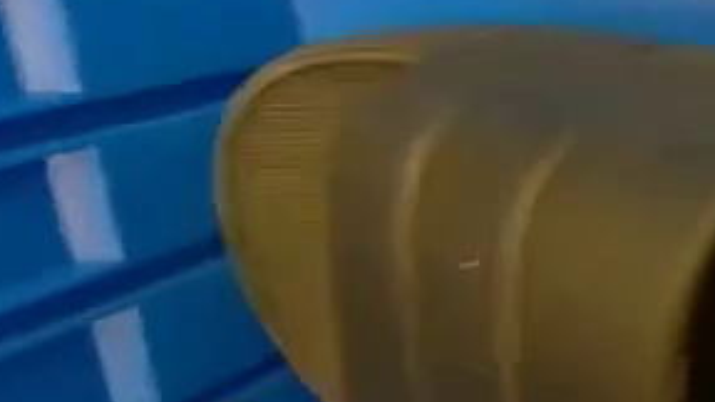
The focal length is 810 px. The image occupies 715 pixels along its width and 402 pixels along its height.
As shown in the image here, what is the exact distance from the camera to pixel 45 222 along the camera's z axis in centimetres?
13.9

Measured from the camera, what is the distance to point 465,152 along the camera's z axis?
0.320 feet

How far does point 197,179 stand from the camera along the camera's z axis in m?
0.156

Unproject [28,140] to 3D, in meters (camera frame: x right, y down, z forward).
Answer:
(-0.053, -0.009, 0.137)

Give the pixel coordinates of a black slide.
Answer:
[621, 368]

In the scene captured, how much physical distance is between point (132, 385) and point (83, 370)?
0.034ft

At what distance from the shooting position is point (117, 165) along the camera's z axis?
0.147 m

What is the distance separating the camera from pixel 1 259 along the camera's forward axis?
0.442 feet

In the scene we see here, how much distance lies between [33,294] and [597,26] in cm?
10.3

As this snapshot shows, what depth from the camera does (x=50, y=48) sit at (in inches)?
5.47

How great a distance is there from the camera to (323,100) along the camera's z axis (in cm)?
13.4

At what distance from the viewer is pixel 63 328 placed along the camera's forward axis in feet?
0.465

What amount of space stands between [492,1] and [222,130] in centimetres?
5.4

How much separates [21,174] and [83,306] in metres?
0.025

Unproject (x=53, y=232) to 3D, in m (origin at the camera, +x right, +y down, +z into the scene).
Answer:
(-0.051, 0.006, 0.140)
